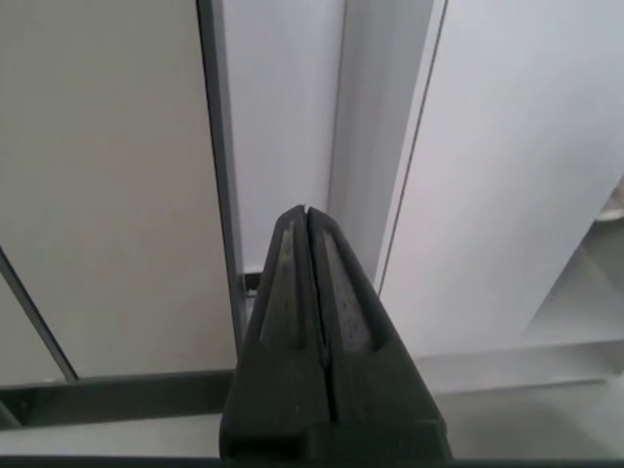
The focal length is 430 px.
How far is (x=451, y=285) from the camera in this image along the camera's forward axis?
0.571 metres

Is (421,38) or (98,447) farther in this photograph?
(98,447)

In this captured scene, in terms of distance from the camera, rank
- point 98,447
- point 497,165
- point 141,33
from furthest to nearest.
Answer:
point 98,447
point 497,165
point 141,33

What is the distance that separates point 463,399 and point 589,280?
0.310 metres

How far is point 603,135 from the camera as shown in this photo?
454 millimetres

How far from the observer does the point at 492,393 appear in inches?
30.69

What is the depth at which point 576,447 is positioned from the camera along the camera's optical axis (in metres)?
0.728

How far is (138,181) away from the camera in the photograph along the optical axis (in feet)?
1.301

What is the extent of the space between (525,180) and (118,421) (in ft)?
2.274

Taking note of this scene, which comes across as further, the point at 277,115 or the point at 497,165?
the point at 277,115

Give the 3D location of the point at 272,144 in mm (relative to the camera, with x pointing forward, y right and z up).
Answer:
(702, -67, 147)

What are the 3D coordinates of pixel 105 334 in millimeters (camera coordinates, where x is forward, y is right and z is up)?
(531, -270, -132)

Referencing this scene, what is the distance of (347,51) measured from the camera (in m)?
0.589

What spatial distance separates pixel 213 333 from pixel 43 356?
234 millimetres

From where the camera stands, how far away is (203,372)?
2.023 ft

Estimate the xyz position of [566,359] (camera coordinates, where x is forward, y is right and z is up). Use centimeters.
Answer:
(81.2, 45.8, -22.8)

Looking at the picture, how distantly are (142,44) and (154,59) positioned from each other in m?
0.013

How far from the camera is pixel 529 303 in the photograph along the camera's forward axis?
24.67 inches

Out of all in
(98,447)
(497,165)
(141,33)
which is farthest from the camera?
(98,447)

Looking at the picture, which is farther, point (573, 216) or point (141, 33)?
point (573, 216)

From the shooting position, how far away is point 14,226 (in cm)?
40.6

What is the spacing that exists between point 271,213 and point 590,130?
498 mm

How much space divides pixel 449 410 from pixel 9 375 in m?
0.695
